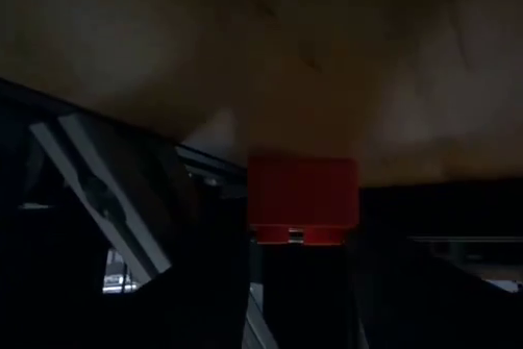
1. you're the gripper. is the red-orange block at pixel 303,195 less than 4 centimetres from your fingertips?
yes
